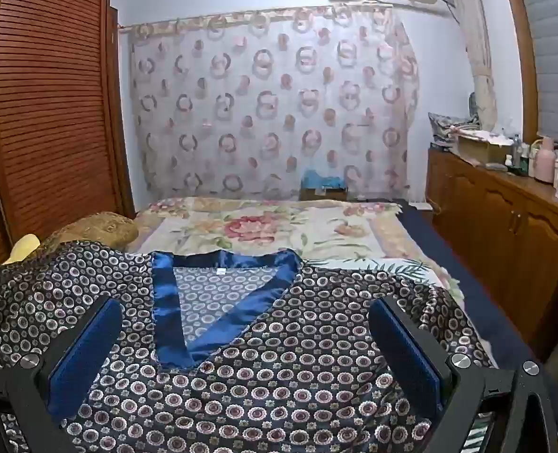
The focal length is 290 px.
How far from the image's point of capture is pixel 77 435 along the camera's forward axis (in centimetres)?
16.9

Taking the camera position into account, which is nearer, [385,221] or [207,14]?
[385,221]

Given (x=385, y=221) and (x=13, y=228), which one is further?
(x=385, y=221)

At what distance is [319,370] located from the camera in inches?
10.46

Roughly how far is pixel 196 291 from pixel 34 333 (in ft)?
0.779

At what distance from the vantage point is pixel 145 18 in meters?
1.796

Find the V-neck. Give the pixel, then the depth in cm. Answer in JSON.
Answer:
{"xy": [191, 317], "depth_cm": 34.7}

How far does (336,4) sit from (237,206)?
1.676m

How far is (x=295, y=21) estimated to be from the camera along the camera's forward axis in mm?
1787

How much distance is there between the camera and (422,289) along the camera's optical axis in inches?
14.13

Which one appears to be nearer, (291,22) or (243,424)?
(243,424)

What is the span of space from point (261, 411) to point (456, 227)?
190.3 cm

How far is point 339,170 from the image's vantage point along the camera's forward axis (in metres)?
2.181

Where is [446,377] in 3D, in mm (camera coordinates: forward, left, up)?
(65, -48, -42)

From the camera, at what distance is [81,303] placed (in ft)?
1.067

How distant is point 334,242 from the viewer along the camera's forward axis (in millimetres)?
1143

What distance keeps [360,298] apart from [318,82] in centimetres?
196.3

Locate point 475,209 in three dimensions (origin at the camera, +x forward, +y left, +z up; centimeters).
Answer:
(146.4, -116.9, 8.7)
